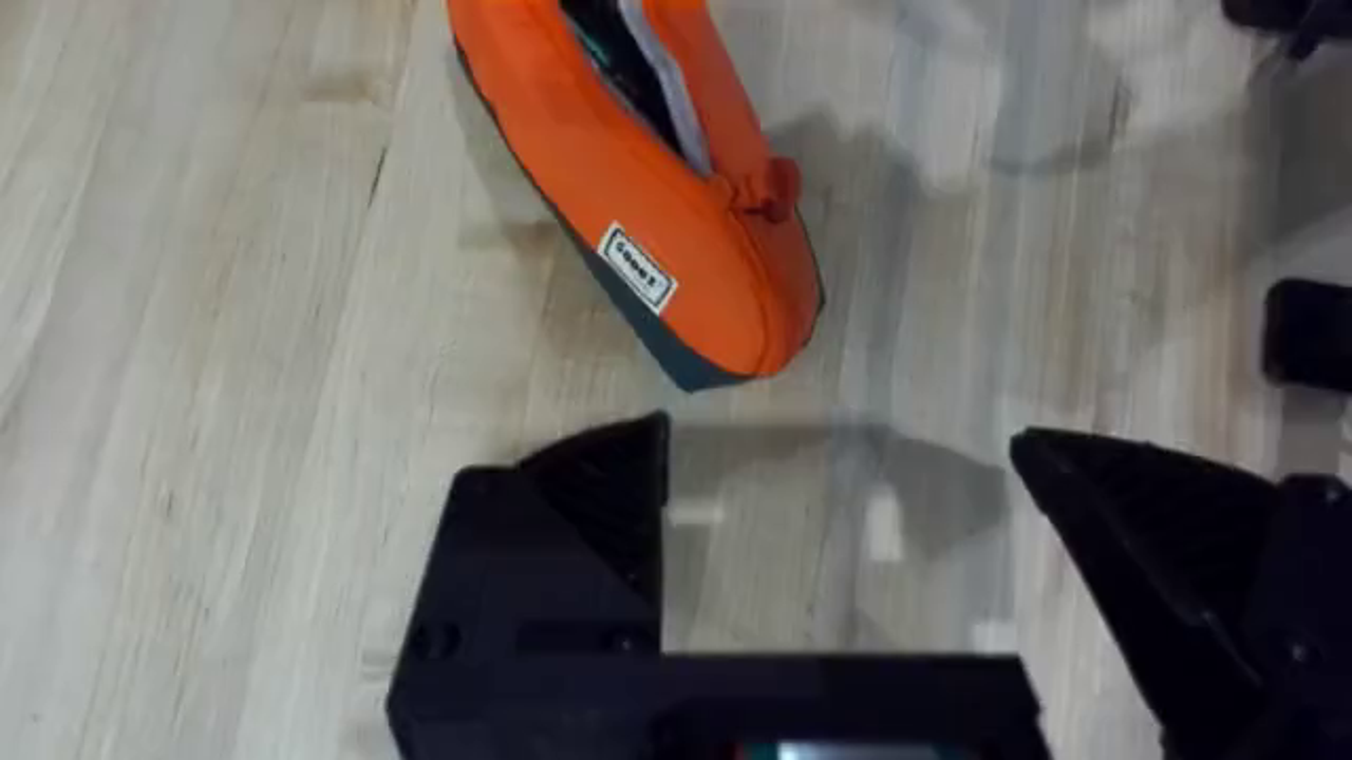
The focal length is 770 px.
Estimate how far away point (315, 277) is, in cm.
35.6
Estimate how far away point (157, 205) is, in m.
0.36
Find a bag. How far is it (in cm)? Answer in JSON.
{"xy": [658, 191], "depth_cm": 27.4}
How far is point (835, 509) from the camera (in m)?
0.33
